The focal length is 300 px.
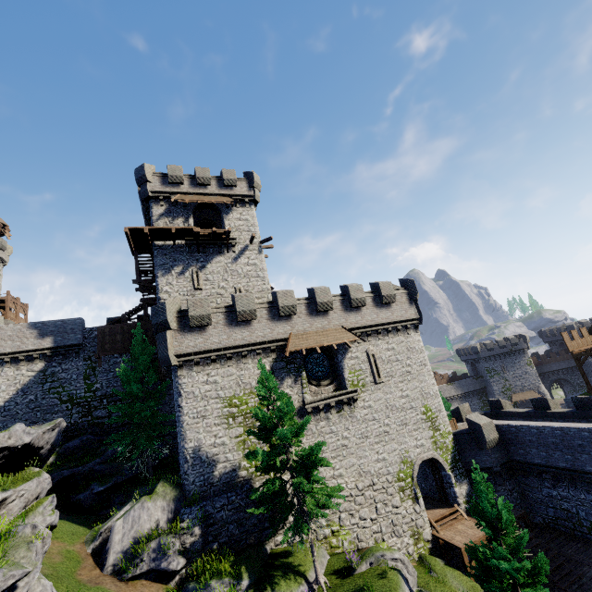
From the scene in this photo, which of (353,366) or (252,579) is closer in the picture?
(252,579)

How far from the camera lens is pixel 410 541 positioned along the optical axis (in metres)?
18.7

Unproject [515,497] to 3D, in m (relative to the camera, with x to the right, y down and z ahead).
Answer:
(16.46, 15.07, 22.17)

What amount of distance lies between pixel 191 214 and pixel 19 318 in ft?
145

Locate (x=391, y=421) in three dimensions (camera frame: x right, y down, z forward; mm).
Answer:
(7040, 9216, 21766)

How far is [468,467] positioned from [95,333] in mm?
34590

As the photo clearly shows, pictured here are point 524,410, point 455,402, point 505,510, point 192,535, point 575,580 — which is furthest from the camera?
point 455,402

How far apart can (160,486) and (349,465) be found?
11.6m

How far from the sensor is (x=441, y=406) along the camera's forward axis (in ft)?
77.6

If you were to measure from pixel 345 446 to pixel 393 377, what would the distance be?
6465 millimetres

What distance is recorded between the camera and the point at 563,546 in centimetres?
1880

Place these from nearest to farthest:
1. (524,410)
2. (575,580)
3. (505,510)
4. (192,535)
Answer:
1. (505,510)
2. (192,535)
3. (575,580)
4. (524,410)

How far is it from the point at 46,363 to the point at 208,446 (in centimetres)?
2001

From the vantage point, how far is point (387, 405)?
2206 cm

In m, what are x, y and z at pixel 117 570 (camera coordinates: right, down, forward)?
(-8.24, 12.70, 13.70)

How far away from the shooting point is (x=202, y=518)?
15469mm

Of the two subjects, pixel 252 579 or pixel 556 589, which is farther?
pixel 556 589

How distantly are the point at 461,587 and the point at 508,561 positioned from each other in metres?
6.28

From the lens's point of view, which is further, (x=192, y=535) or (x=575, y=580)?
(x=575, y=580)

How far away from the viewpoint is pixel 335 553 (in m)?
16.2

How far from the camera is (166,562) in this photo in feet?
45.1

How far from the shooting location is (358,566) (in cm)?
1445

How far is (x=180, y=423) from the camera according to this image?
1739cm
